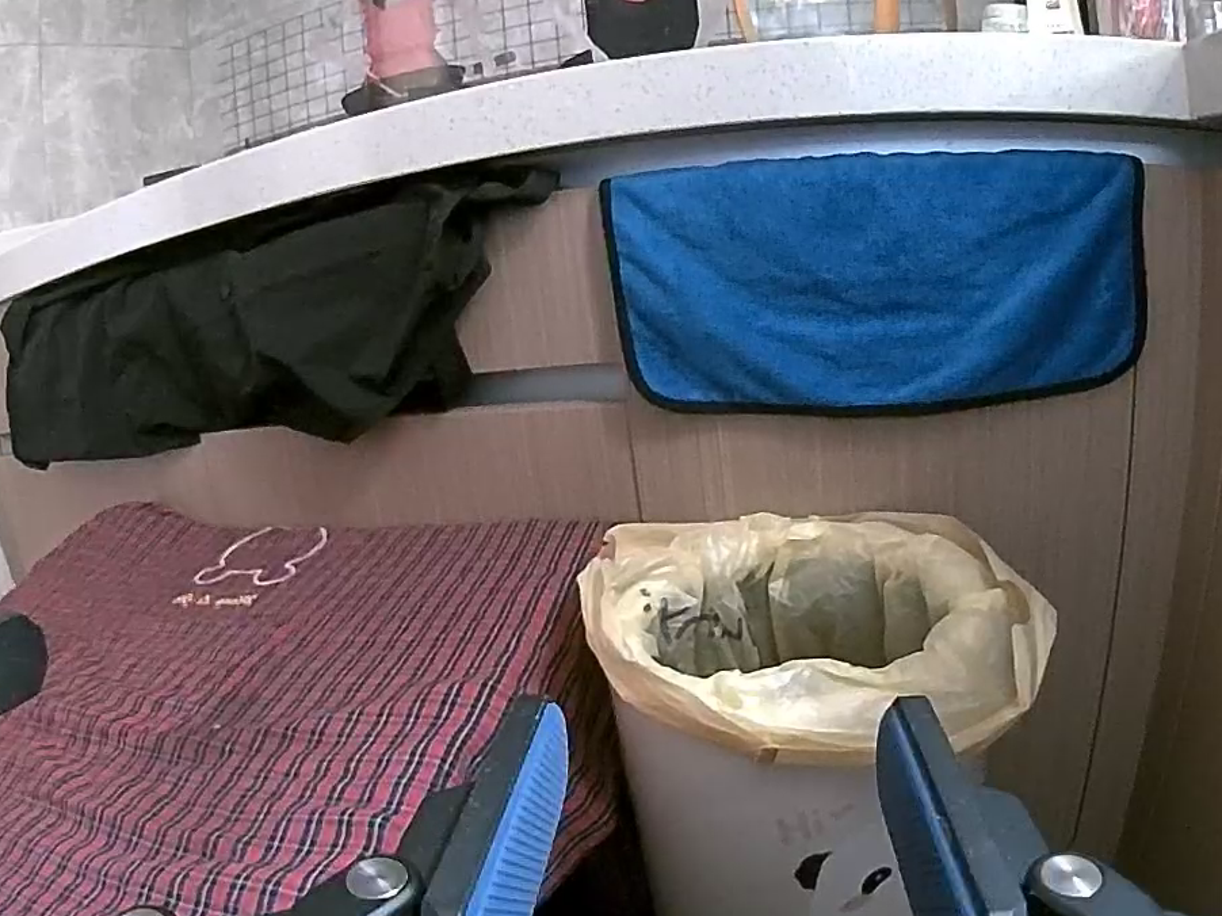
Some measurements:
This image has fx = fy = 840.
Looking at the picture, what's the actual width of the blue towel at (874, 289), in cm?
17.4 centimetres
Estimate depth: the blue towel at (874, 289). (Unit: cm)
52.5 centimetres
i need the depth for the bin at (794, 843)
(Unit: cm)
41.2 centimetres
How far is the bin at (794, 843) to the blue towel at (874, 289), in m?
0.343 metres
